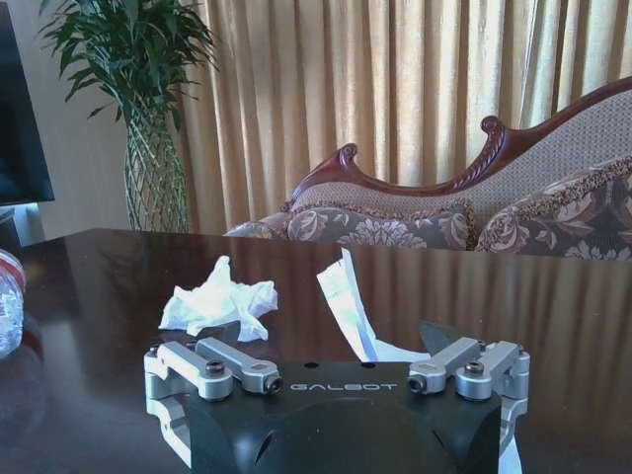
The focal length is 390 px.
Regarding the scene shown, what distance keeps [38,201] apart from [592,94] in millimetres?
2532

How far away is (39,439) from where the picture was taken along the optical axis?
0.20 m

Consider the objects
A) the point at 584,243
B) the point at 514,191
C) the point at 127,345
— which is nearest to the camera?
the point at 127,345

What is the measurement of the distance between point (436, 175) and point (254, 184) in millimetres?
1130

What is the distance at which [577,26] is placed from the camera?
1.68m

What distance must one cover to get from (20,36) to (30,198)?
917mm

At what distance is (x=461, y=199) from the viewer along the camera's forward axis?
4.633 feet

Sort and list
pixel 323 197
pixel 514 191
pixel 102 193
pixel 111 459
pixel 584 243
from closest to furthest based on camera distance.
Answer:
pixel 111 459 < pixel 584 243 < pixel 514 191 < pixel 323 197 < pixel 102 193

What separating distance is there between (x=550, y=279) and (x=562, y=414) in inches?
7.52

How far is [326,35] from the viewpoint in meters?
2.11

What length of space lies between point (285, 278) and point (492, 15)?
1.94 meters

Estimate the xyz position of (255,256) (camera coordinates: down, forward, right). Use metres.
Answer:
(0.021, 0.477, -0.069)

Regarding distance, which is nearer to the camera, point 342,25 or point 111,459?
point 111,459

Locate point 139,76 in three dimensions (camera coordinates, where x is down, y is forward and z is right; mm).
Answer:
(-753, 1775, -795)

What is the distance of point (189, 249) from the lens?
0.53 metres

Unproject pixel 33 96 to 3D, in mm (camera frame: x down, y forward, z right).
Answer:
(-811, 2170, -1578)

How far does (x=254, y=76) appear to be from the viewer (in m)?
2.33

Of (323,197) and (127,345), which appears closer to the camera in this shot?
(127,345)

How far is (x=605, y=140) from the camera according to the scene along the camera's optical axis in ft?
4.09

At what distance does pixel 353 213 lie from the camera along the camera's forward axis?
1480mm

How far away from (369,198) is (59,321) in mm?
1371

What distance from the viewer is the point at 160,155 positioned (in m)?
1.93

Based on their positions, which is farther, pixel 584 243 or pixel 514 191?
pixel 514 191
